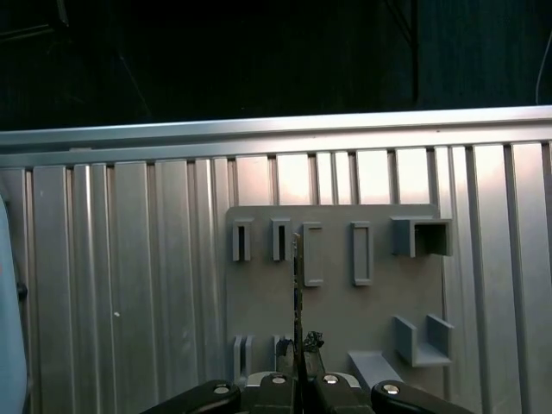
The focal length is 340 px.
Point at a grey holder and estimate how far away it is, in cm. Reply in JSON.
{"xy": [418, 353], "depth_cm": 30.3}
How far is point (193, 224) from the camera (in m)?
0.332
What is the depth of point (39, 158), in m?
0.328
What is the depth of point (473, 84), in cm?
117.0
